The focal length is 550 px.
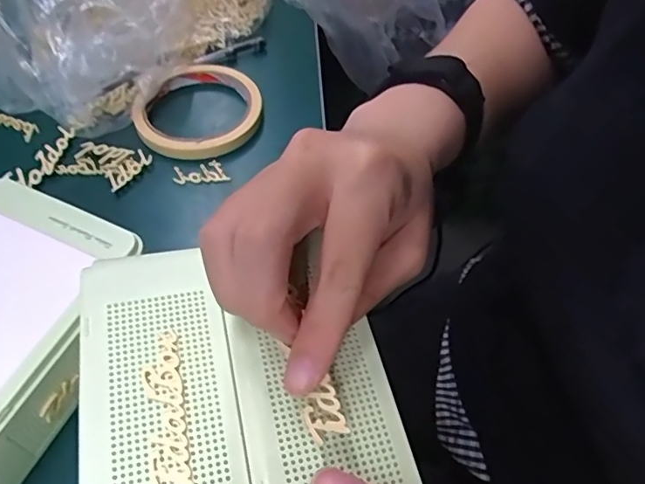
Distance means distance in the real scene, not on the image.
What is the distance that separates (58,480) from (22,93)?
0.953 feet

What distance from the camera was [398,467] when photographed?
182 mm

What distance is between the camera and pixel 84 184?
14.74 inches

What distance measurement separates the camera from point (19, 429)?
0.245m

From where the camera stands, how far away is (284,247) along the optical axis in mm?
168

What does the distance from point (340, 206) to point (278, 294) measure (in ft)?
0.117

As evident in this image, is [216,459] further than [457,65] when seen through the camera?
No

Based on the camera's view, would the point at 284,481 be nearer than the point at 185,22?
Yes

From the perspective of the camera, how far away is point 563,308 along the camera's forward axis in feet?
0.741

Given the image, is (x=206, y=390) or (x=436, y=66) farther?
(x=436, y=66)

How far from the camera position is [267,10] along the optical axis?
49.3 cm

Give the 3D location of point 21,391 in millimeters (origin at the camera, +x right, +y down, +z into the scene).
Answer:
(-134, 67, 239)

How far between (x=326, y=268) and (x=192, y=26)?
35.0 cm

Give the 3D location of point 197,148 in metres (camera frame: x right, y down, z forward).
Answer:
(-0.088, -0.066, 0.385)

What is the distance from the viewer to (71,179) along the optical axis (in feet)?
1.240

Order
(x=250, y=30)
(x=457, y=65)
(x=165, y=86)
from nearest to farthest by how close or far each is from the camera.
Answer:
(x=457, y=65) → (x=165, y=86) → (x=250, y=30)

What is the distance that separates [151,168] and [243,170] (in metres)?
0.064

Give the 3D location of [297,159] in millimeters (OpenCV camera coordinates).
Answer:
(-9, -28, 186)

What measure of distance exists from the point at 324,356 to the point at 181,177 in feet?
0.771

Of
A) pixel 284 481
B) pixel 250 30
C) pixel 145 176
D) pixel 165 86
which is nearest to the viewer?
pixel 284 481

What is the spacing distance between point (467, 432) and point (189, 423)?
0.271m

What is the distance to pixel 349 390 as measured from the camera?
0.642ft

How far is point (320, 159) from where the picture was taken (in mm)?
186
